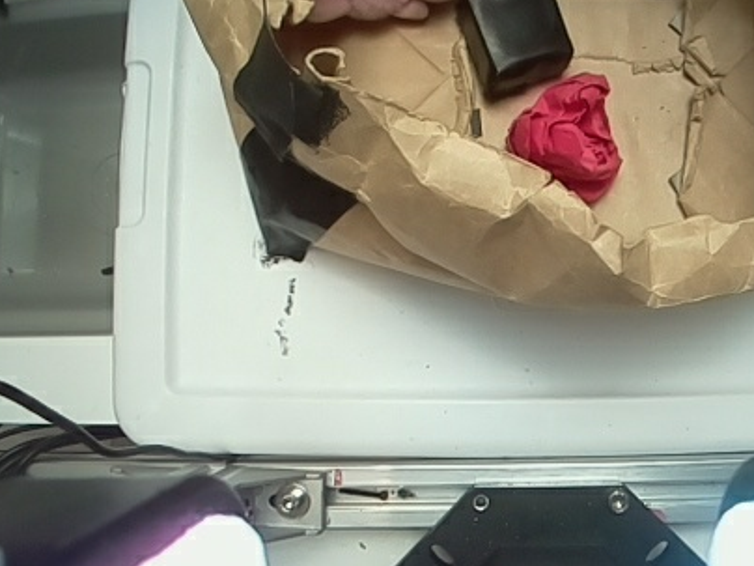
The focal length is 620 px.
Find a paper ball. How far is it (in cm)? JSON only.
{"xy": [570, 131], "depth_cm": 25.8}
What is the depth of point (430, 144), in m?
0.184
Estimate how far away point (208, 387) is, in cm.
28.5
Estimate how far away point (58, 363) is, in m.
0.290
